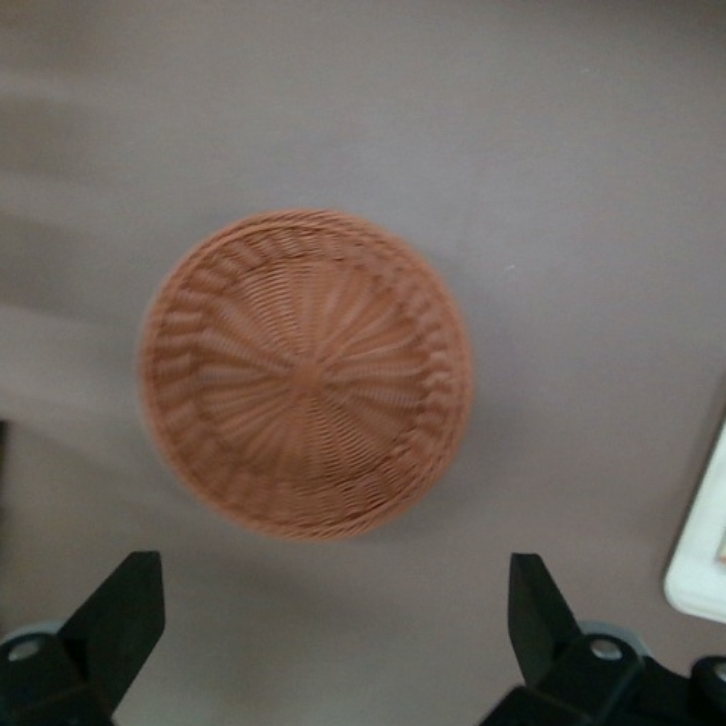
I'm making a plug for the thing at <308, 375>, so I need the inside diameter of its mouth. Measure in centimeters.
28 cm.

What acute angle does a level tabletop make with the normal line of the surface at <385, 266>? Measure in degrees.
32 degrees.

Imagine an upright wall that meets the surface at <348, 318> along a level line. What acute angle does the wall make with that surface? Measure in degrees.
89 degrees.

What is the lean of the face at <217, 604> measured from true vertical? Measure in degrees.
90 degrees.

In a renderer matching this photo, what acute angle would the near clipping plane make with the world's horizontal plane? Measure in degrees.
9 degrees.

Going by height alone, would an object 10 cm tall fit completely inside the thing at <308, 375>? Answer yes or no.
No.

